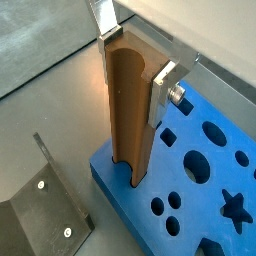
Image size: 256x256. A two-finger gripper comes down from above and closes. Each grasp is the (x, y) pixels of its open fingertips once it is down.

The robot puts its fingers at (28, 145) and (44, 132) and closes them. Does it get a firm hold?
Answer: No

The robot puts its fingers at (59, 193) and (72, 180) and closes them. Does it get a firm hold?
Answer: Yes

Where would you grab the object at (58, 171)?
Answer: [[58, 195], [73, 178]]

